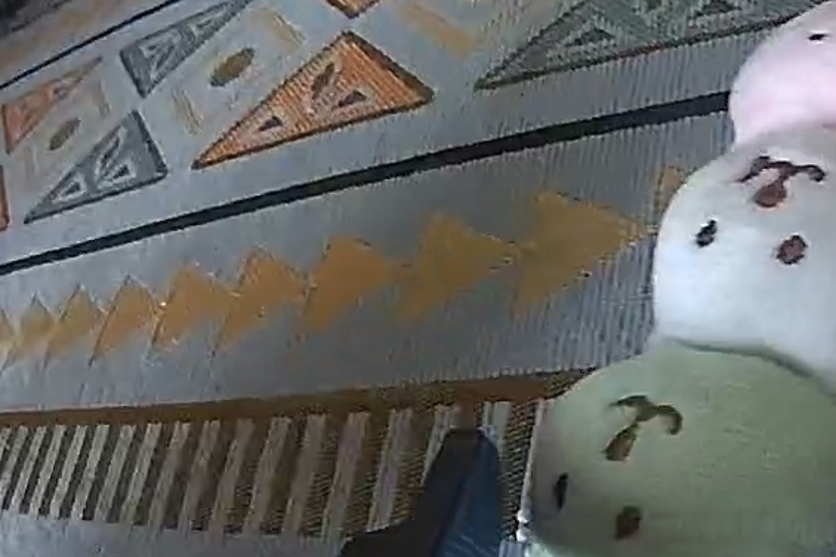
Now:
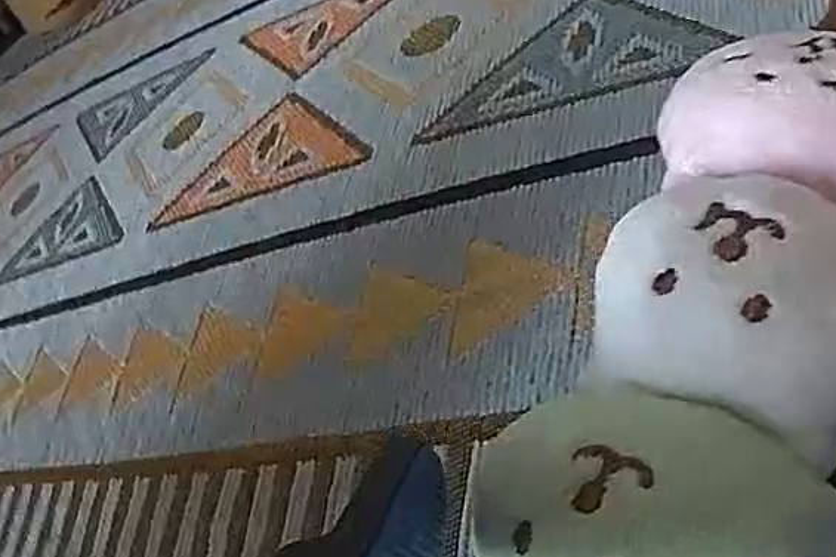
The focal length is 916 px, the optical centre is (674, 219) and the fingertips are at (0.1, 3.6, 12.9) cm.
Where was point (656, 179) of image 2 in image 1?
[729, 137]
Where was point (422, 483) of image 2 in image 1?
[490, 455]
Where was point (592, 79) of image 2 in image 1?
[667, 30]
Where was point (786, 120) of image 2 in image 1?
out of view
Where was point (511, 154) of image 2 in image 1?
[580, 103]
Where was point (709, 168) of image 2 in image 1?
[781, 127]
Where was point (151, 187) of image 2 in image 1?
[197, 124]
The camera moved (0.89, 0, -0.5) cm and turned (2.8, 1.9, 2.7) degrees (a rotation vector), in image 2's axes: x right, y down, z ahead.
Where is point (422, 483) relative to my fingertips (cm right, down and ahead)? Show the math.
In image 1: (490, 455)
Lens distortion: too large to triangulate
Depth by eye ≈ 11.0 cm
Right of the camera ≈ -3.2 cm
Down from the camera ≈ 3.4 cm
From the fingertips = (right, down, depth) - fingertips = (-3.2, 3.4, 11.0) - (0.1, 3.6, 12.9) = (-3.3, -0.2, -1.9) cm
Between the fingers? maybe
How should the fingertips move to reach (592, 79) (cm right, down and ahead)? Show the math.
In image 1: (667, 30)
Lens distortion: small
Corrected for the turn = (667, 30) rotated by (-2.8, -1.9, -2.7) degrees = (629, 77)
Shift in x = 629 - 592 = 37 px
Pixels from centre = 629 - 674 = -45 px
Depth = (focal length * move right - pixels from centre * move ahead) / shift = (916 * 0.89 - (-45) * (-0.5)) / 37 = (815.24 - 22.5) / 37 = 792.74 / 37 = 21.4 cm
Right of the camera = (x - centre x) * depth / focal length = (592 - 674) * 21.4 / 916 = -1.9 cm
Down from the camera = (y - centre y) * depth / focal length = (79 - 219) * 21.4 / 916 = -3.3 cm
From the fingertips = (right, down, depth) - fingertips = (-1.9, -3.3, 21.4) - (0.1, 3.6, 12.9) = (-2.0, -6.9, 8.5) cm
Between the fingers? no
